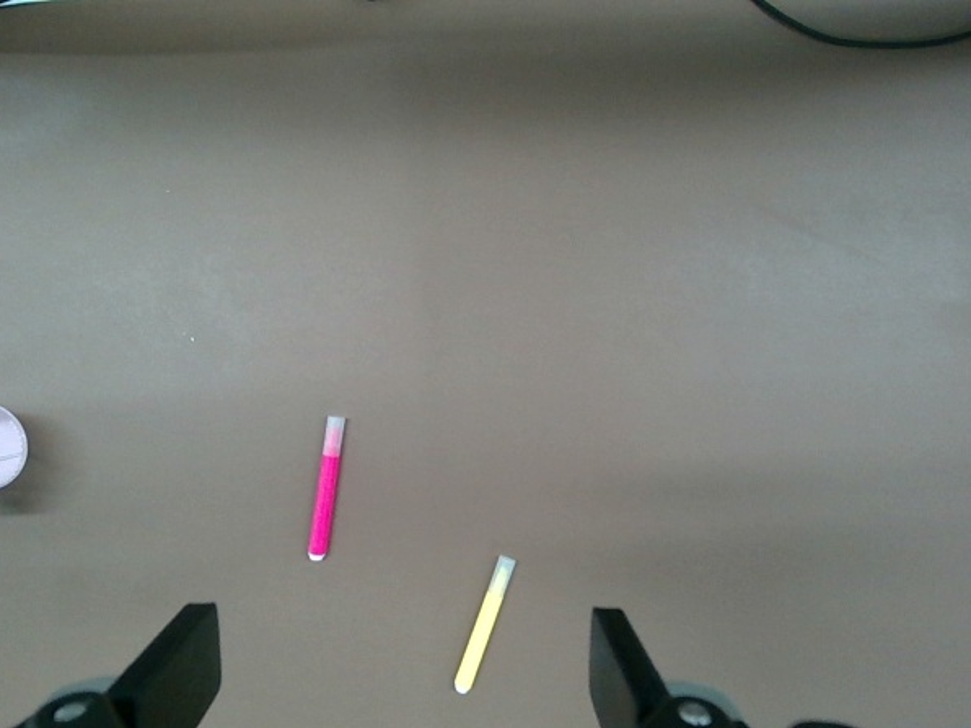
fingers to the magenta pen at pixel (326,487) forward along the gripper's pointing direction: 40.5 centimetres
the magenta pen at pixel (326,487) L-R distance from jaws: left by 10.1 centimetres
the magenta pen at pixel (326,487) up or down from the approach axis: down
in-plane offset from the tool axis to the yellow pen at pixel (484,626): right by 4.3 centimetres and down by 20.2 centimetres
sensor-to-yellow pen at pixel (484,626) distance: 58.1 centimetres
